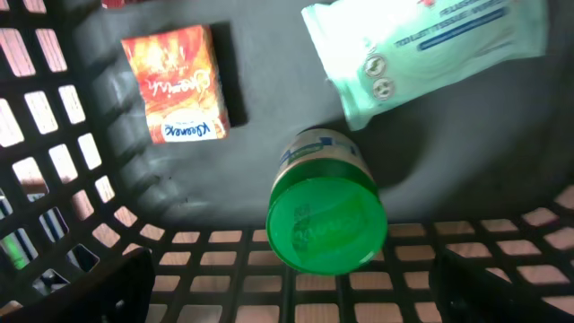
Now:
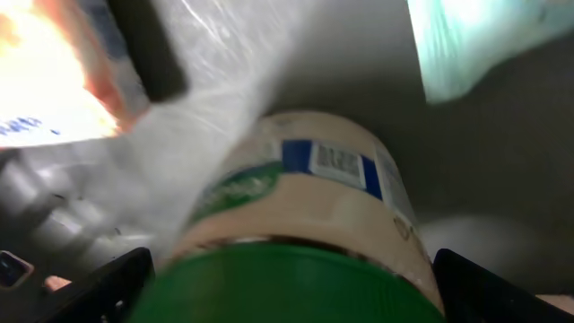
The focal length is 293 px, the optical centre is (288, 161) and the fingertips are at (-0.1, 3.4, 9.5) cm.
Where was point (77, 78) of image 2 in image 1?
[216, 114]
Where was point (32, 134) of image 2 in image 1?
[189, 136]
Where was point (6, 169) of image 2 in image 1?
[132, 159]
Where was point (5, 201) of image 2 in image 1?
[126, 179]
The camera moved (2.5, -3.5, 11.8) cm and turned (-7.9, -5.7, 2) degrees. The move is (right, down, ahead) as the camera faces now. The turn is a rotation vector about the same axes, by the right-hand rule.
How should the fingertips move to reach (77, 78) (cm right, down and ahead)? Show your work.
Match in image 1: (216, 114)
Lens distortion: small
Without the rotation = (216, 114) rotated by (7.9, 5.7, -2) degrees = (242, 75)
Parallax in x = 242 − 77 = 165 px
Pixels from centre = 242 − 288 = -46 px
Depth = (focal length × move right − pixels from centre × move ahead) ÷ parallax = (293 × 2.5 − (-46) × 11.8) ÷ 165 = (732.5 − (-542.8)) ÷ 165 = 1275.3 ÷ 165 = 7.7 cm
Right of the camera = (x − centre x) × depth ÷ focal length = (77 − 288) × 7.7 ÷ 293 = -5.5 cm
Down from the camera = (y − centre y) × depth ÷ focal length = (78 − 161) × 7.7 ÷ 293 = -2.2 cm
From the fingertips = (right, down, depth) − fingertips = (-5.5, -2.2, 7.7) − (-0.1, 3.4, 9.5) = (-5.4, -5.6, -1.8) cm
Between the fingers? no
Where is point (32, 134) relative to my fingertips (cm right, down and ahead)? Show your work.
Match in image 1: (189, 136)
Lens distortion: small
Without the rotation = (189, 136) rotated by (7.9, 5.7, -2) degrees = (217, 99)
Parallax in x = 217 − 32 = 185 px
Pixels from centre = 217 − 288 = -71 px
Depth = (focal length × move right − pixels from centre × move ahead) ÷ parallax = (293 × 2.5 − (-71) × 11.8) ÷ 185 = (732.5 − (-837.8)) ÷ 185 = 1570.3 ÷ 185 = 8.5 cm
Right of the camera ≈ -7.6 cm
Down from the camera ≈ -0.8 cm
From the fingertips = (right, down, depth) − fingertips = (-7.6, -0.8, 8.5) − (-0.1, 3.4, 9.5) = (-7.5, -4.2, -1.0) cm
Between the fingers? no
